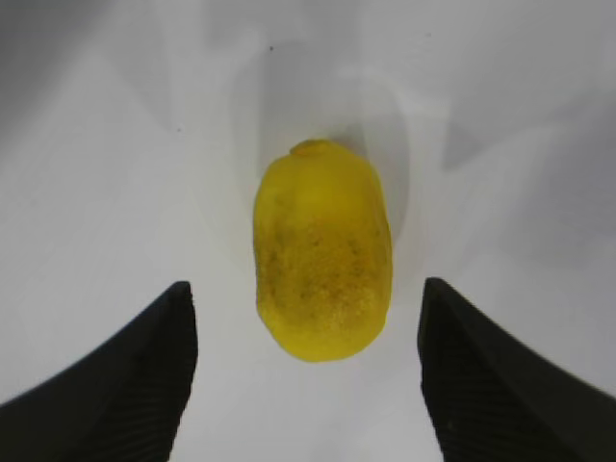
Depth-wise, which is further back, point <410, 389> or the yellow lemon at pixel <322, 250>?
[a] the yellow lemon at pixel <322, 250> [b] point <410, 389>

[b]

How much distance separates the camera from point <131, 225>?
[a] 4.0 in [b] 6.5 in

[b]

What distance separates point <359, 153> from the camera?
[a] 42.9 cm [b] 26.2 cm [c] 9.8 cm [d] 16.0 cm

[d]

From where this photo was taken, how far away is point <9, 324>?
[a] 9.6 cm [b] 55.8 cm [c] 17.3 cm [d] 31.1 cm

[c]

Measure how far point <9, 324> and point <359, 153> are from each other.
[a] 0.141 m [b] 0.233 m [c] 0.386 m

[a]

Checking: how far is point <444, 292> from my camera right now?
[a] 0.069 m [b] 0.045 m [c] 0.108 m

[c]

